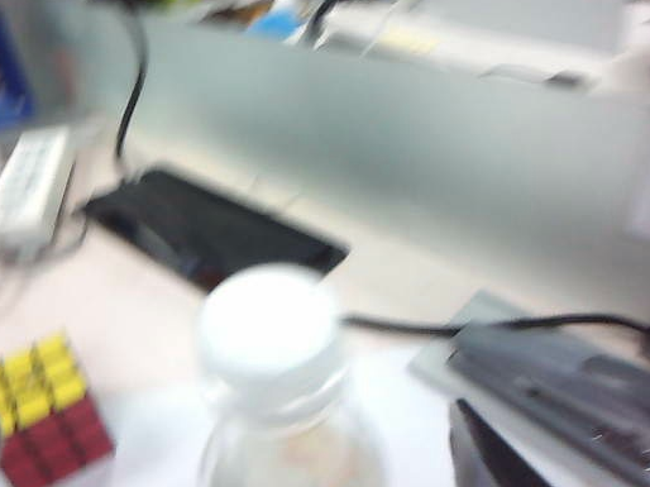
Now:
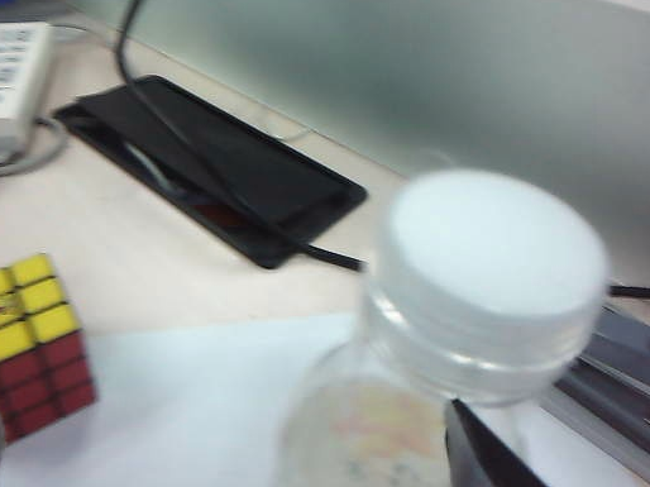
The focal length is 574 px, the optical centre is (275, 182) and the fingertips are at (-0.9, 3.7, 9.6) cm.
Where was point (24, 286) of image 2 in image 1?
[46, 363]
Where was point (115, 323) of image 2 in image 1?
[128, 386]
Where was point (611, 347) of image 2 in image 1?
[548, 372]
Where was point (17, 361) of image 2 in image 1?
[42, 425]
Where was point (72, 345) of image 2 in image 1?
[85, 409]
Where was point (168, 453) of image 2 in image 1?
out of view
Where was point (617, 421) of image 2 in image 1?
[568, 435]
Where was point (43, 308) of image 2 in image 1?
[60, 380]
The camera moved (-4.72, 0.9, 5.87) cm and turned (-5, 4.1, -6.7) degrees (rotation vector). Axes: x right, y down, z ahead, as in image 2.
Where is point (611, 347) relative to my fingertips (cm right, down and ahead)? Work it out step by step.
Match in image 1: (548, 372)
Lens distortion: small
Without the rotation = (548, 372) rotated by (5, -4.1, 6.7) degrees = (473, 340)
Disparity in x = 473 - 611 = -138 px
Pixels from centre = 473 - 275 = 198 px
Depth = (focal length * move right - pixels from centre * move ahead) / disparity = (574 * (-4.72) - 198 * 5.87) / (-138) = (-2709.28 - 1162.26) / (-138) = -3871.54 / (-138) = 28.1 cm
Right of the camera = (x - centre x) * depth / focal length = (611 - 275) * 28.1 / 574 = 16.4 cm
Down from the camera = (y - centre y) * depth / focal length = (347 - 182) * 28.1 / 574 = 8.1 cm
Offset = (right, down, depth) - fingertips = (16.4, 8.1, 28.1) - (-0.9, 3.7, 9.6) = (17.3, 4.4, 18.5) cm
Would closing now pinch that exact spot? no
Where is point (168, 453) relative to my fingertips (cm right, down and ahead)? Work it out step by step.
Match in image 1: out of view, so can't triangulate
Depth ≈ 27.2 cm
Right of the camera ≈ -5.0 cm
Down from the camera ≈ 12.7 cm
Offset = (right, down, depth) - fingertips = (-5.0, 12.7, 27.2) - (-0.9, 3.7, 9.6) = (-4.1, 9.0, 17.6) cm
Would closing now pinch that exact spot? no
